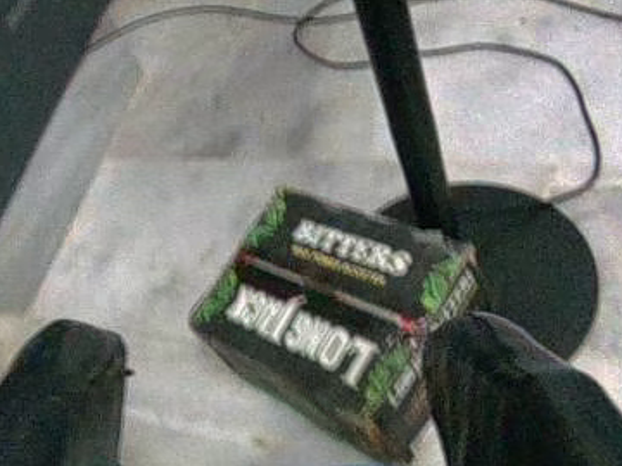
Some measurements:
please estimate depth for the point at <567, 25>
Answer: 955 millimeters
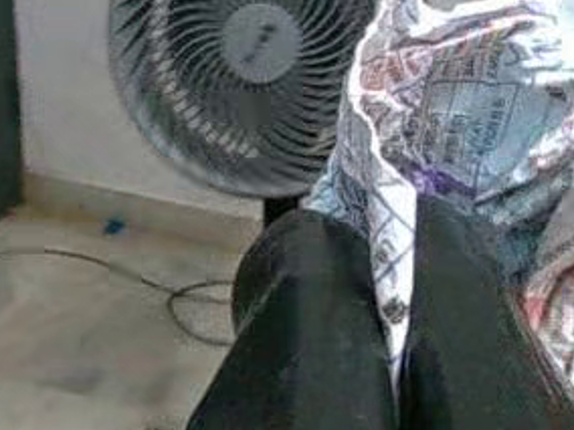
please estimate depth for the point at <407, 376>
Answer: 65 millimeters
